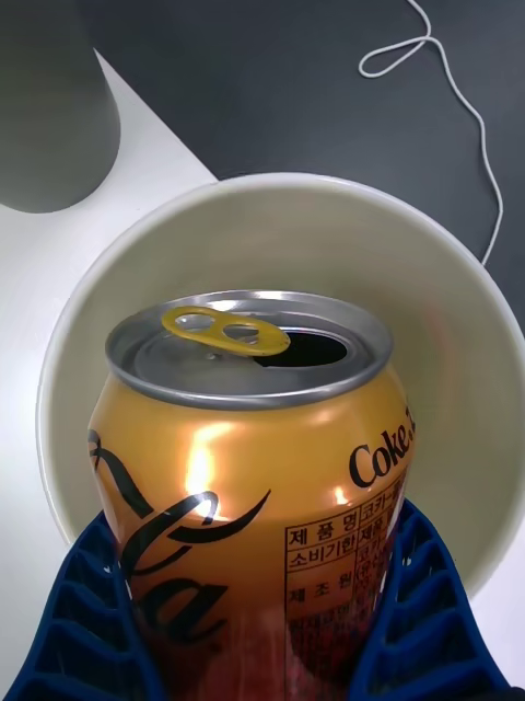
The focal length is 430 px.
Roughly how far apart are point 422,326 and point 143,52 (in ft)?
1.549

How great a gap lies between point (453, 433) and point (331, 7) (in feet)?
1.829

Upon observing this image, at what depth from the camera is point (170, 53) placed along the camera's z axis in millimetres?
489

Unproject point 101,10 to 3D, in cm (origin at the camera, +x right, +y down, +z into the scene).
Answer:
(-18.1, -39.5, 48.9)

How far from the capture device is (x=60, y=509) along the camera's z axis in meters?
0.178

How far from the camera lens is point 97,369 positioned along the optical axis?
218mm

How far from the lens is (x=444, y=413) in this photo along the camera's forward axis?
23.1cm

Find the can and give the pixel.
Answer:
[245, 493]

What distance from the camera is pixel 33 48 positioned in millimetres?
248

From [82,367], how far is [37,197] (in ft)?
0.841

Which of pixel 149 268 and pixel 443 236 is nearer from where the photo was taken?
pixel 443 236

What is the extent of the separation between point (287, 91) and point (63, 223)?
304 mm

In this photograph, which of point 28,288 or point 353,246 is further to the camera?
point 28,288

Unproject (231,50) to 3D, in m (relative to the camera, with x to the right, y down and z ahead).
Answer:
(-0.032, -0.359, 0.504)

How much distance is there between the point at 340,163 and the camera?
0.503 m

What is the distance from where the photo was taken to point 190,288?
261 millimetres

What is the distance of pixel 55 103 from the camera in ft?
0.955

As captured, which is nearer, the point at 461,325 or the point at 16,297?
the point at 461,325
